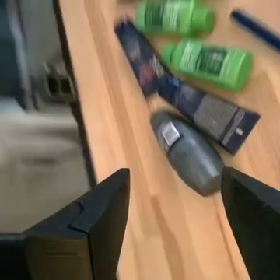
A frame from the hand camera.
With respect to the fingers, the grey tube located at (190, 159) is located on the right.
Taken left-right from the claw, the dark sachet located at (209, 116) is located 1.5 in to the right.
